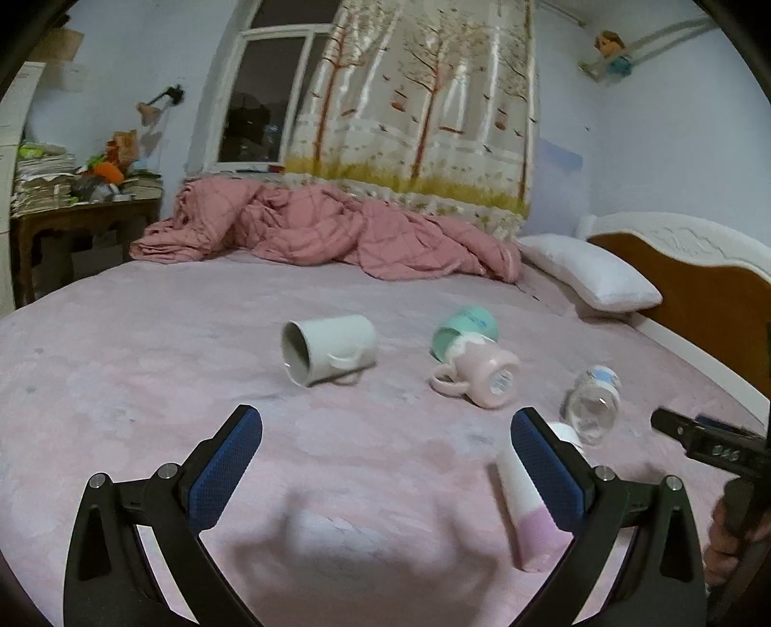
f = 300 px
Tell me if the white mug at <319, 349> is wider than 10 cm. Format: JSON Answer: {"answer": false}
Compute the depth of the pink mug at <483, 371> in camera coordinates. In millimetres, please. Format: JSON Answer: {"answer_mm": 343}
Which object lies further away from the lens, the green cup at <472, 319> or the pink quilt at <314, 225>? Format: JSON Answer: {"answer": "pink quilt"}
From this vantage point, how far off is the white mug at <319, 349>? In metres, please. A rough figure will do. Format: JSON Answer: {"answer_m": 0.33}
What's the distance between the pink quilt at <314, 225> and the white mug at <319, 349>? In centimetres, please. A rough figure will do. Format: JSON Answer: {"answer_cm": 75}
